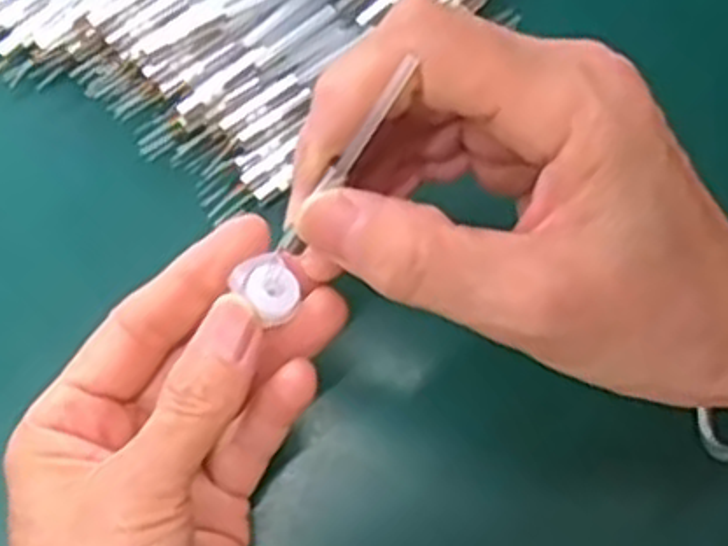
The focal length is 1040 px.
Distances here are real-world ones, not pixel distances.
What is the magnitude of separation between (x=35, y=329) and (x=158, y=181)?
6.3 centimetres

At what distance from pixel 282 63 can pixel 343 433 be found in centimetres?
12.4

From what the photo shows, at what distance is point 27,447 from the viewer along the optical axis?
0.866 feet

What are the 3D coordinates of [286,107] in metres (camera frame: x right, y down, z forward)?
(-0.026, -0.053, 0.343)

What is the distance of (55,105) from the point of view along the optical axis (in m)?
0.34

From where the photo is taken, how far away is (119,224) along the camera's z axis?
13.34 inches

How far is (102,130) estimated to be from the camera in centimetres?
34.1

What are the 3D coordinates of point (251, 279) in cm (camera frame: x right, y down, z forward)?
(-3.0, 0.2, 26.9)

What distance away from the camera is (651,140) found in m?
0.23

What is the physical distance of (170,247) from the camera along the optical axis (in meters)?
0.34

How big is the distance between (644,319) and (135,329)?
0.13 metres

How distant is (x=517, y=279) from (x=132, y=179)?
15.8 centimetres

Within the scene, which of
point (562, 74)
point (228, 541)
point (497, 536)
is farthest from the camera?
point (497, 536)

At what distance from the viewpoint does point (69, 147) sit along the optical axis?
0.34 metres

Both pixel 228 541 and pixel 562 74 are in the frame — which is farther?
pixel 228 541

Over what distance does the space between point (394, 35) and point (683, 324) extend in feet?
0.30

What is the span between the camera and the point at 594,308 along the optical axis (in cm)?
23.3

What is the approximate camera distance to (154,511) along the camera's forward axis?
0.24 metres

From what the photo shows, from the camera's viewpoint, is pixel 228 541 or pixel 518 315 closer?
pixel 518 315

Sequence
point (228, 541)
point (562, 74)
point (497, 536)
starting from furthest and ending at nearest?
point (497, 536), point (228, 541), point (562, 74)

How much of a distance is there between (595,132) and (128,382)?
13.6 centimetres

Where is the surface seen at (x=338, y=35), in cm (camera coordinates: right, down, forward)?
(-0.9, -7.7, 35.0)
